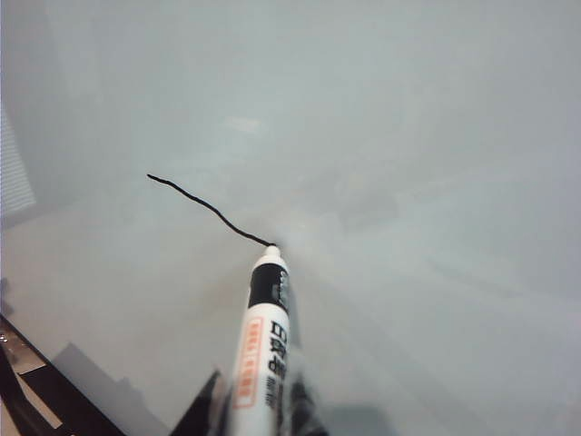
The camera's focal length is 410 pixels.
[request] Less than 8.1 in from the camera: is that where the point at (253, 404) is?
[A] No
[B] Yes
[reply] B
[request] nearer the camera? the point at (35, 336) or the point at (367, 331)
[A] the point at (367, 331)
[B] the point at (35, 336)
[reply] A
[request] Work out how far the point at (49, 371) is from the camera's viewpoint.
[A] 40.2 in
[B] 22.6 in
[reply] B
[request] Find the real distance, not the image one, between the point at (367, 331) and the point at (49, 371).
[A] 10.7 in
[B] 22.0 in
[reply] B
